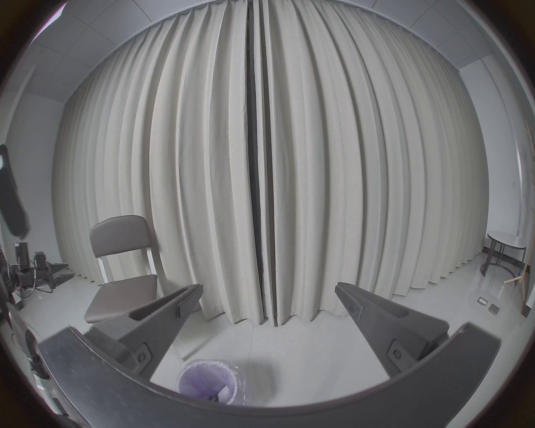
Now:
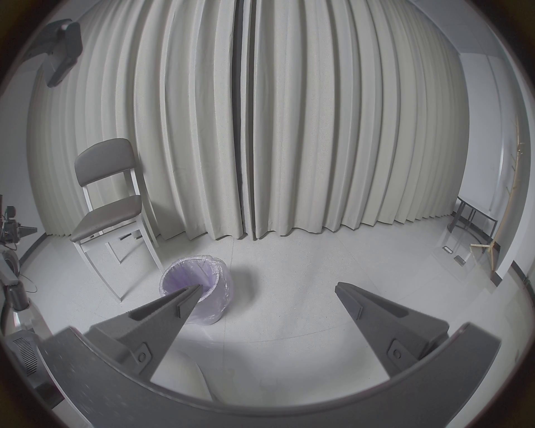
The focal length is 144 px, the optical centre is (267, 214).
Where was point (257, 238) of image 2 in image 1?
[278, 324]
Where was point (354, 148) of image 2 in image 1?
[383, 223]
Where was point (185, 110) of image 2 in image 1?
[201, 192]
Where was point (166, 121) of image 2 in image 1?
[181, 204]
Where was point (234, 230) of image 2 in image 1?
[254, 316]
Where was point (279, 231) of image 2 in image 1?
[304, 317]
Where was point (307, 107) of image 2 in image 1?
[330, 185]
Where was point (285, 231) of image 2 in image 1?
[310, 318]
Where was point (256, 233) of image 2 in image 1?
[277, 319]
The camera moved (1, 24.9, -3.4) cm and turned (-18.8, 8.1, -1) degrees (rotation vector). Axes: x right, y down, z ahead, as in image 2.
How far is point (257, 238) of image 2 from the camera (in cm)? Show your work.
Same point in image 1: (278, 324)
Lens distortion: too large to triangulate
Estimated depth ≈ 105.7 cm
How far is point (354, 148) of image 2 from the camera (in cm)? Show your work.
Same point in image 1: (383, 223)
Lens distortion: too large to triangulate
Estimated depth ≈ 82.2 cm
